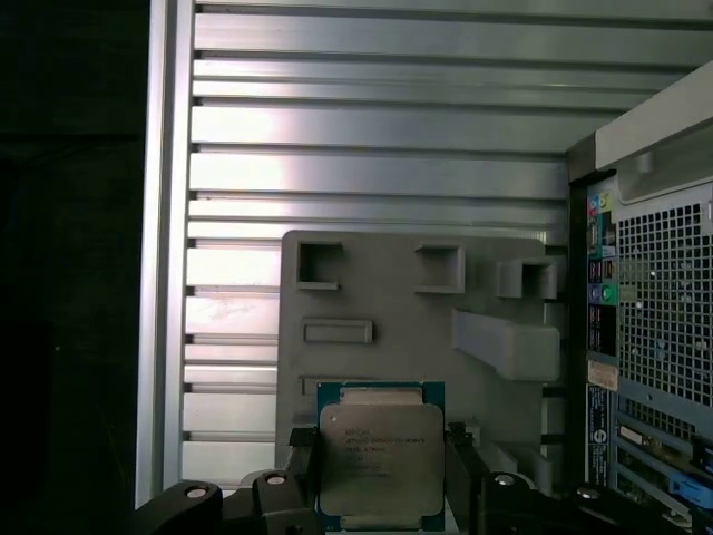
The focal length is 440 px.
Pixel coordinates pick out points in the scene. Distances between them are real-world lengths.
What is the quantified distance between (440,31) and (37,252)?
1251 mm

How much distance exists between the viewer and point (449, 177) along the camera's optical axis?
0.373m

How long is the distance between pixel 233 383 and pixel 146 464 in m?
0.096

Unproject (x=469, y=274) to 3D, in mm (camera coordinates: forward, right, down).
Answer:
(365, 95, 2)

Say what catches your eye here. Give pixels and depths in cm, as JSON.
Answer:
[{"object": "grey fixture plate", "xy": [391, 302], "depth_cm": 36.2}, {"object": "cpu", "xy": [380, 457], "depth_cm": 15.0}]

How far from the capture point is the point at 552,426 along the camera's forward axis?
0.370 m

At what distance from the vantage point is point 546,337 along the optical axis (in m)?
0.224

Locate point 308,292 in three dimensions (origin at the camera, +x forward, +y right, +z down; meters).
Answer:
(0.361, -0.038, 0.017)

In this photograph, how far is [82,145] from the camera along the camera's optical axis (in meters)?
1.198

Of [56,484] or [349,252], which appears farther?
[56,484]

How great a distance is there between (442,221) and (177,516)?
317mm

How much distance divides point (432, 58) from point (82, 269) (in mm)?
1162

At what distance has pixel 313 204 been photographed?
371 mm

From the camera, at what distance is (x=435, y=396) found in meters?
0.160

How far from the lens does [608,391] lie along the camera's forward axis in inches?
12.88

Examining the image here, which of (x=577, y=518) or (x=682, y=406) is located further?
(x=682, y=406)

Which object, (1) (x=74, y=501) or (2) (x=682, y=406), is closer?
(2) (x=682, y=406)

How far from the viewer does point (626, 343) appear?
0.303m
